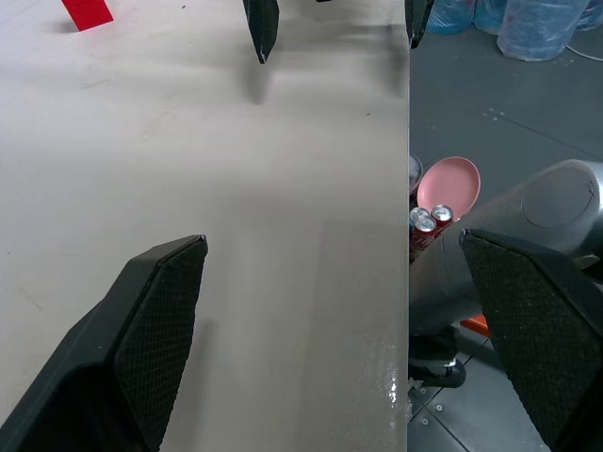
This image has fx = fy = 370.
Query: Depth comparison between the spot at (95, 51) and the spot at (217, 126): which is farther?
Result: the spot at (95, 51)
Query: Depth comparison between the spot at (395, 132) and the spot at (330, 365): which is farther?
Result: the spot at (395, 132)
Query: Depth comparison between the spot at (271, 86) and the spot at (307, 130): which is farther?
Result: the spot at (271, 86)
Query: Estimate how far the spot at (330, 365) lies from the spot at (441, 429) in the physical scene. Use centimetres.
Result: around 76.1 centimeters
